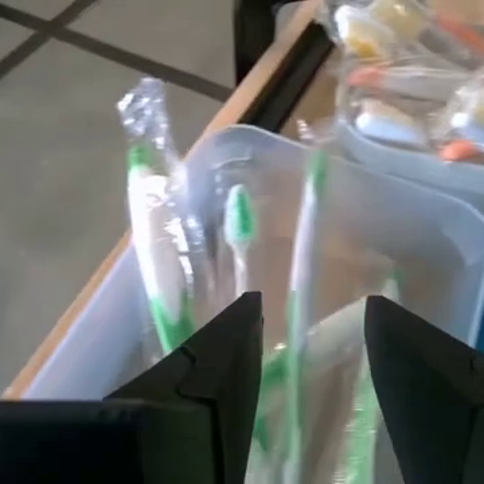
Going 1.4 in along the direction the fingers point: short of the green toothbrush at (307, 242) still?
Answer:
Yes
